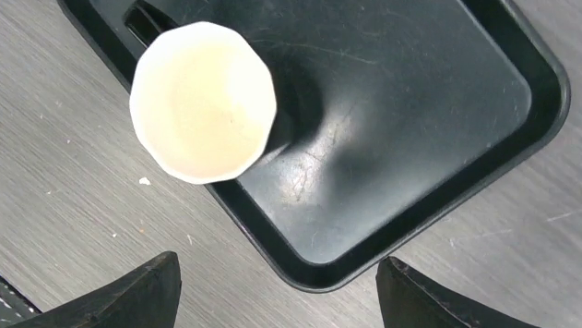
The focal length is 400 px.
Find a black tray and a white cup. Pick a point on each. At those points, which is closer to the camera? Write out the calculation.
Black tray: at (421, 86), depth ≈ 29.0 cm
White cup: at (202, 91), depth ≈ 22.0 cm
Depths: 22.0 < 29.0
Answer: white cup
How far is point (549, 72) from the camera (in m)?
0.255
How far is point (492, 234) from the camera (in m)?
0.301
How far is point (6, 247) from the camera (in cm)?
40.6
